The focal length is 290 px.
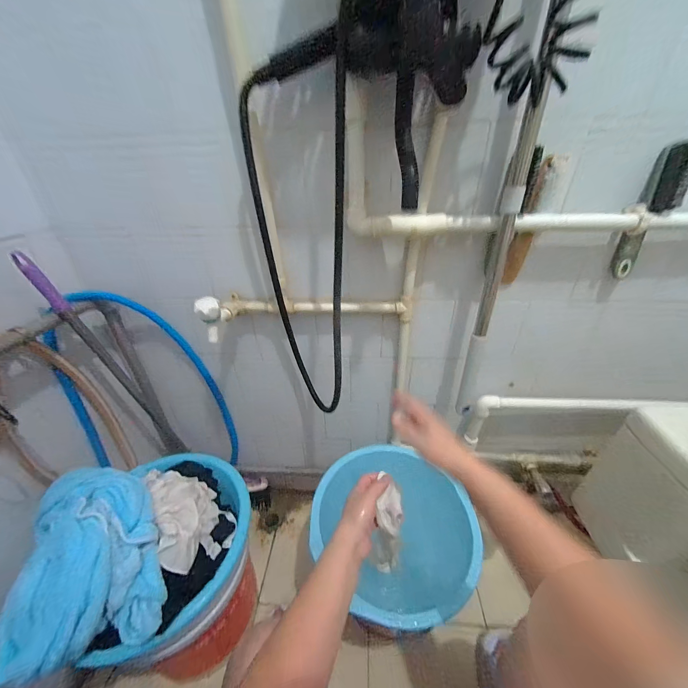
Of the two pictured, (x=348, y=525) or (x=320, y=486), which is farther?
(x=320, y=486)

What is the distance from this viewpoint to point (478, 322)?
566 millimetres

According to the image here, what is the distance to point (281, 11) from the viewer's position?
40.4 centimetres

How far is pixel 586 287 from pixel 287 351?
65.0cm

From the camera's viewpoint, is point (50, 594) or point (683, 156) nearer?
point (50, 594)

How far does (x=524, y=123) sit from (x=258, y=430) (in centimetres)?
90.0

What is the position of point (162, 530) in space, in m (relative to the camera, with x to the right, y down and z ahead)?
(-0.300, 0.307, 0.477)

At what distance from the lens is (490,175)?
488 millimetres

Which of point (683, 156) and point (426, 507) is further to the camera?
point (426, 507)

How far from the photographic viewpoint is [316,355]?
0.706 m

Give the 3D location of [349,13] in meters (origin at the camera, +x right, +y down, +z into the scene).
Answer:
(0.007, -0.405, 0.355)

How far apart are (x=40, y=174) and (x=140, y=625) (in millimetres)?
783

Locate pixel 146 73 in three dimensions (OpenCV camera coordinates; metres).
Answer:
(-0.397, -0.543, 0.582)

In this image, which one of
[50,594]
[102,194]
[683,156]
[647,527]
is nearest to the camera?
[50,594]

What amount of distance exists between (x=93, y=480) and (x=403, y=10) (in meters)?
0.814

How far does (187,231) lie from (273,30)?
15.82 inches

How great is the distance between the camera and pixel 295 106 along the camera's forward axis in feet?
1.473

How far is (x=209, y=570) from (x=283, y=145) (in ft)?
2.423

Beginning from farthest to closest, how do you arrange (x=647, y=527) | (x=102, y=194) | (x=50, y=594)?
(x=102, y=194) > (x=647, y=527) > (x=50, y=594)

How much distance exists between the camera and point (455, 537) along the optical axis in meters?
0.580

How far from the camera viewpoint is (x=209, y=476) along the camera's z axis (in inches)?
26.67

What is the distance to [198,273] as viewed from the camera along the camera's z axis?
2.250 ft

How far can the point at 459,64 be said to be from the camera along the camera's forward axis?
369 millimetres
